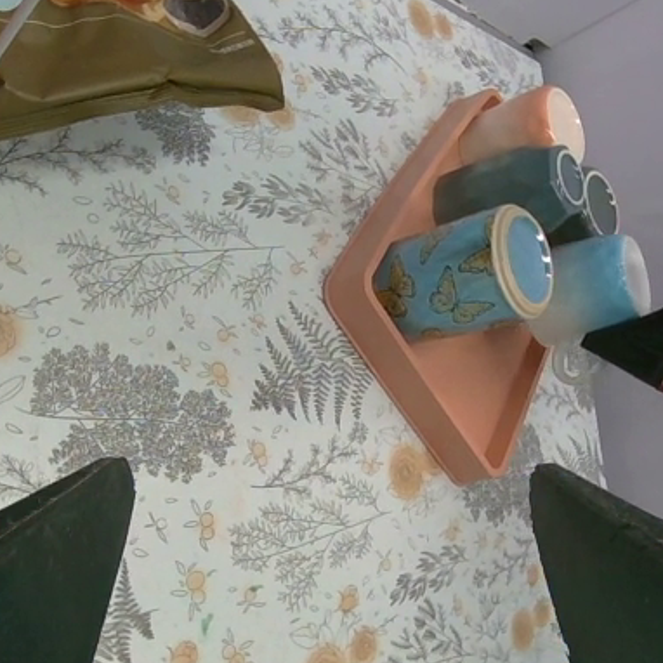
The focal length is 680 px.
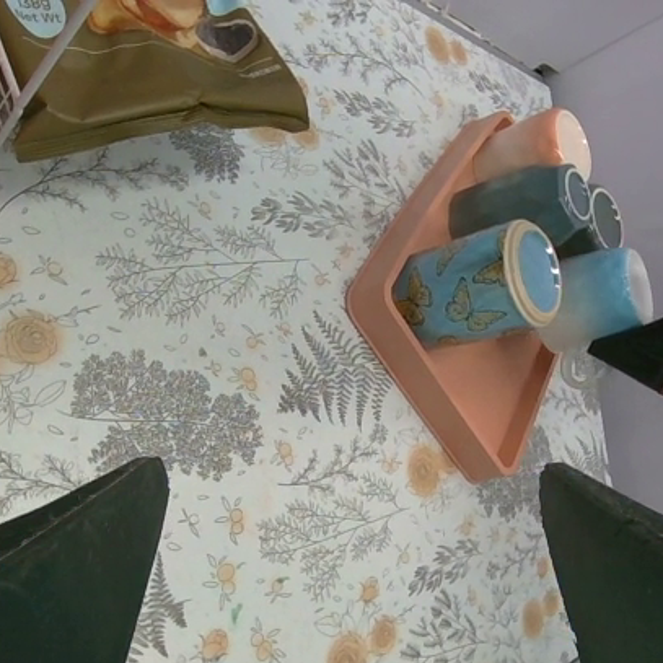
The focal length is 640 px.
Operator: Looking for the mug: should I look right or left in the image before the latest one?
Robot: Right.
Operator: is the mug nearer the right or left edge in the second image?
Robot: Right.
